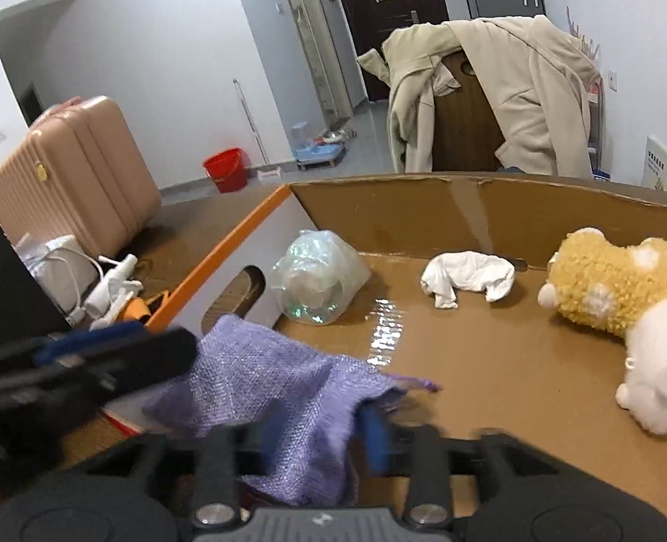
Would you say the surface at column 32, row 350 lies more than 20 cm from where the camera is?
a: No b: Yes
a: No

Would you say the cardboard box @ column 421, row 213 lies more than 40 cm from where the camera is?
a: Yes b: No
b: No

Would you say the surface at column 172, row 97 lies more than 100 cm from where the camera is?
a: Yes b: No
a: Yes

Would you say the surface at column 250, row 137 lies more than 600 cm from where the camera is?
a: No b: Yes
a: No

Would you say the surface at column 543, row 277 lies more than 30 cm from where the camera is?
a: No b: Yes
a: No

